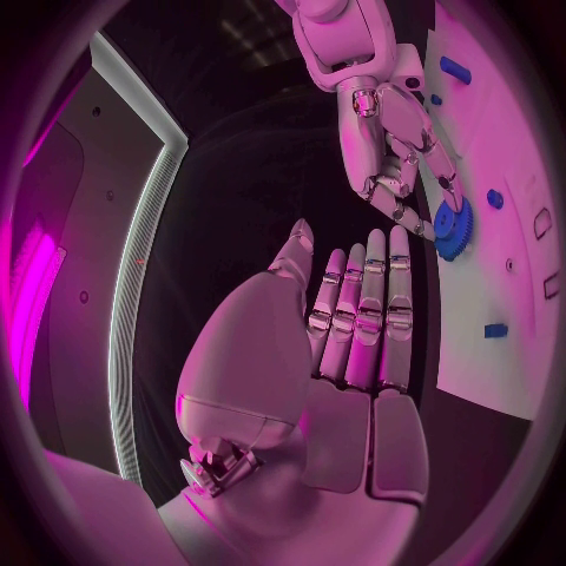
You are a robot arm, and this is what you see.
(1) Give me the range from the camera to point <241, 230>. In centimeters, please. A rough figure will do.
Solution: 67 centimeters
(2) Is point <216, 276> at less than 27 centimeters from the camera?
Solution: no
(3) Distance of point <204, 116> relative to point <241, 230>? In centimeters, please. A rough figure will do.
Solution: 121 centimeters
